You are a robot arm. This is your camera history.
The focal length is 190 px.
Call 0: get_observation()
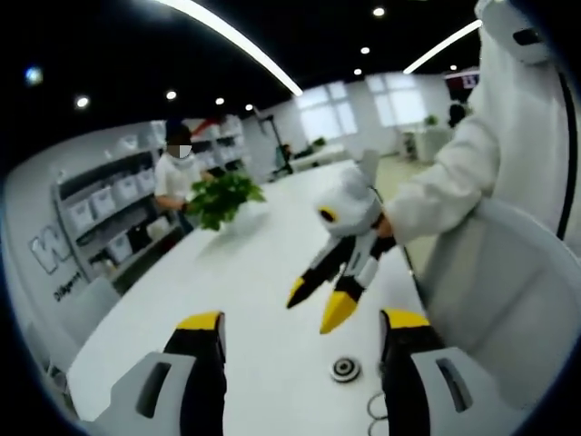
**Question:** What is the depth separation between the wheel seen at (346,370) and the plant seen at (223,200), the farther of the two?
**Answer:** ~55.3 centimetres

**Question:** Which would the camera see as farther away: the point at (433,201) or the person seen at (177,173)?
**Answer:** the person seen at (177,173)

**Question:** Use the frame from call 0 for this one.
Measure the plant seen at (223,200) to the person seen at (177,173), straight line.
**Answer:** ~88.1 centimetres

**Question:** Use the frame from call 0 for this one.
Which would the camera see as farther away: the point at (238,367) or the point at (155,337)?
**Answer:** the point at (155,337)

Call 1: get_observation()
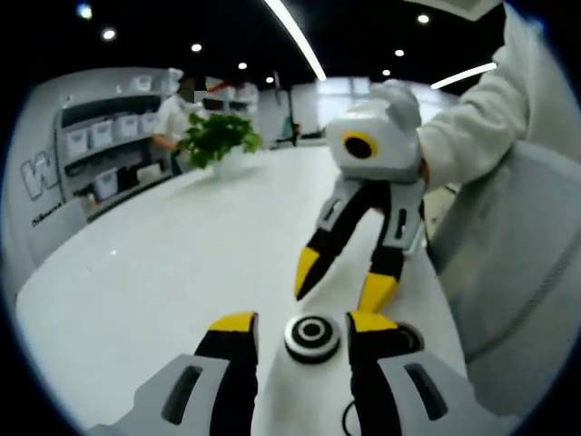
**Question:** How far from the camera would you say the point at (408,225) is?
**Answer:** ~13.0 centimetres

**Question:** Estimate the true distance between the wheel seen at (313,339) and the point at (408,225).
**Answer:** ~10.9 centimetres

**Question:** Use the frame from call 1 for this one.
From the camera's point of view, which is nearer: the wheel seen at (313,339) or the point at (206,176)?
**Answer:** the wheel seen at (313,339)

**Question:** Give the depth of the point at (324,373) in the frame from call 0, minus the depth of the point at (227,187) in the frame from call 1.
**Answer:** -38.5 centimetres

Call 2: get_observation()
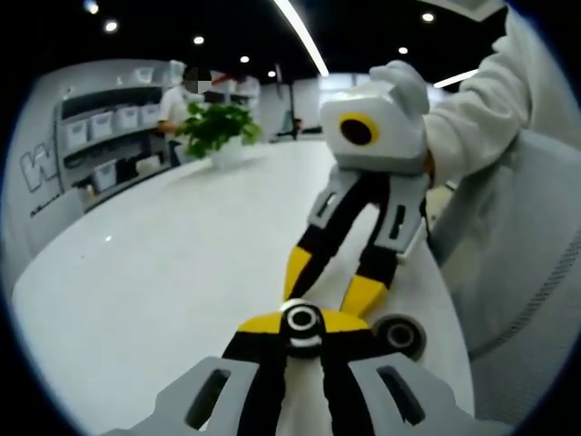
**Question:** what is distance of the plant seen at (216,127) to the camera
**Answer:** ~61.4 centimetres

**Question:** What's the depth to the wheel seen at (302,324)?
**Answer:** ~11.6 centimetres

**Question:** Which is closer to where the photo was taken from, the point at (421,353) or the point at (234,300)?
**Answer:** the point at (421,353)

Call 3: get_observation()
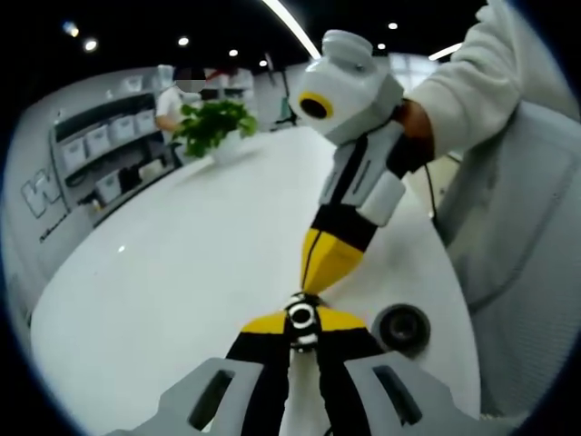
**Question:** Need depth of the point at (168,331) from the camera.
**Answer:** ~13.6 centimetres

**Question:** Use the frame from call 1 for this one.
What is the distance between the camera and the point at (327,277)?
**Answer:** ~20.8 centimetres

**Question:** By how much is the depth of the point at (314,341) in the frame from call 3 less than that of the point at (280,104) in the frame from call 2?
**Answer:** 428.4 centimetres

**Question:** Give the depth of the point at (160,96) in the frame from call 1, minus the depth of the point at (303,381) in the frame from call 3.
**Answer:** 143.0 centimetres

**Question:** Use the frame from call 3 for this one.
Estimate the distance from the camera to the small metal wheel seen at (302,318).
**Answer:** ~12.5 centimetres

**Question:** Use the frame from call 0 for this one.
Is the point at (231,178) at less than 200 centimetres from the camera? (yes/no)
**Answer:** yes

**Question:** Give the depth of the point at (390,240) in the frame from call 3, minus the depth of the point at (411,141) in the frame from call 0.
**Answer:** -363.8 centimetres

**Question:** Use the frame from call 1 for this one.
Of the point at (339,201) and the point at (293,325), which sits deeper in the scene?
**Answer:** the point at (339,201)

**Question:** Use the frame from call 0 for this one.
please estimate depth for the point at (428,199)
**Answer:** ~23.6 centimetres

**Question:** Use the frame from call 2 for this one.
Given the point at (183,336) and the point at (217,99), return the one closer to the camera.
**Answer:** the point at (183,336)

